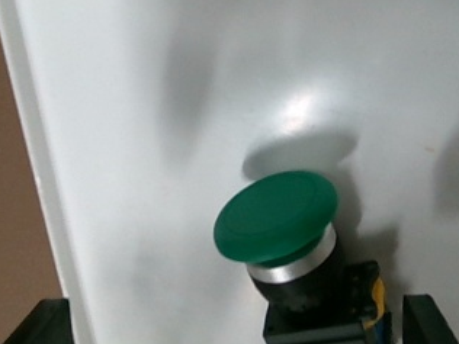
**How wide is the round green cap, so I know how far to open the claw?**
Around 4.0 cm.

**i need the depth for the round green cap**
Around 16.8 cm.

